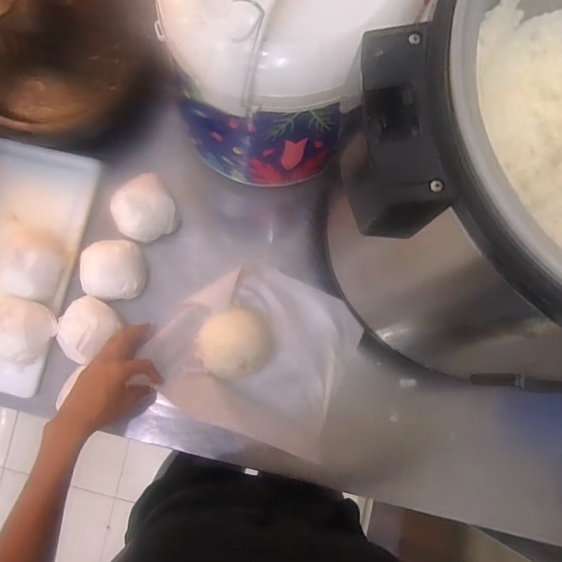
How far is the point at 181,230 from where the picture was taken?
1.949 ft

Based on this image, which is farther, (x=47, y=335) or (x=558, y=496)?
(x=558, y=496)

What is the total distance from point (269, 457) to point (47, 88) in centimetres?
58.0

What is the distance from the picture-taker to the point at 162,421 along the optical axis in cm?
51.1

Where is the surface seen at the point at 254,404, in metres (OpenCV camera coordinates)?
(-0.040, 0.167, 0.537)

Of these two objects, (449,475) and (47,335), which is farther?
(449,475)

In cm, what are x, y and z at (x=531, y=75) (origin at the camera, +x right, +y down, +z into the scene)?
(23.8, -19.7, 50.6)

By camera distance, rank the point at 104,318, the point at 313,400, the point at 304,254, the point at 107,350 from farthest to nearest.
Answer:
the point at 304,254 > the point at 313,400 > the point at 104,318 > the point at 107,350

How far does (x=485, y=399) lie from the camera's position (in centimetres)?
58.0

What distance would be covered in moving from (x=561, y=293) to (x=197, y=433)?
0.40m

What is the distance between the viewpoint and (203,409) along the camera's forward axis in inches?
20.48

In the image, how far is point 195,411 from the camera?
517mm

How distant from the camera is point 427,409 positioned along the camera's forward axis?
57.5 cm

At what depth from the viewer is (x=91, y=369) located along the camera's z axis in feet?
1.48

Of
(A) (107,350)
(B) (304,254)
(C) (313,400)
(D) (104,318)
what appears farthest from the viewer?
(B) (304,254)

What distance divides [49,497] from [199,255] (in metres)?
0.37

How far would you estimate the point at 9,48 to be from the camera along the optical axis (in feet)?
1.80

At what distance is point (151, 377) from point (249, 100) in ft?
1.05

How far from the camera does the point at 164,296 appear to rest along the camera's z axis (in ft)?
1.86

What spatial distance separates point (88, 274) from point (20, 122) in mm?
213

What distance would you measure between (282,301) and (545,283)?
1.074 ft

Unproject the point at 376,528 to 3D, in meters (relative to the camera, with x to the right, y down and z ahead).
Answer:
(0.250, 0.683, 1.121)

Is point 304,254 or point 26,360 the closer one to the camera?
point 26,360
